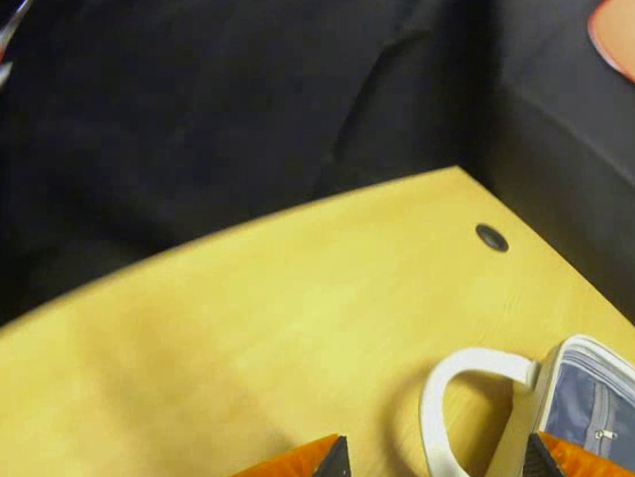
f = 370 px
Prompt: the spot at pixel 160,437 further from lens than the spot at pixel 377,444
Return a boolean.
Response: false

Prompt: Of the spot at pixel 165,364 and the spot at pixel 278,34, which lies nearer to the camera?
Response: the spot at pixel 165,364

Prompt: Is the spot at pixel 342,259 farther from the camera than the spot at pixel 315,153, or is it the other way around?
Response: the spot at pixel 315,153

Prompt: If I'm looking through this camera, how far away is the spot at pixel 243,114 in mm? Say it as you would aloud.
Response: five hundred seventy-one millimetres

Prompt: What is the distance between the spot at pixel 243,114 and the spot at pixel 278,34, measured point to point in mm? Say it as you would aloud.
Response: one hundred fifty-six millimetres

